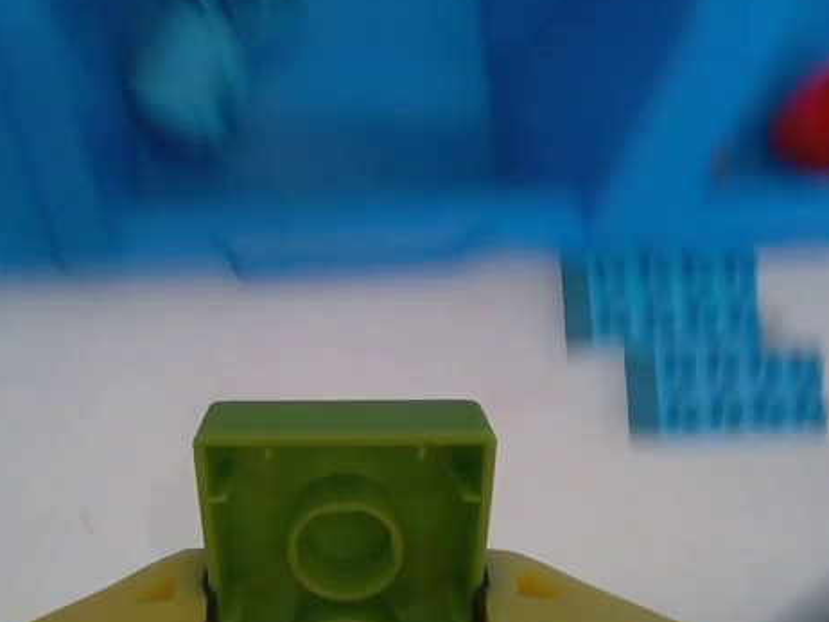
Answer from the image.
In the photo, the blue brick seen at (x=693, y=388) appears, relative to the lime green lego seen at (x=347, y=508), more to the right.
depth from camera, the blue brick seen at (x=693, y=388) vs the lime green lego seen at (x=347, y=508): farther
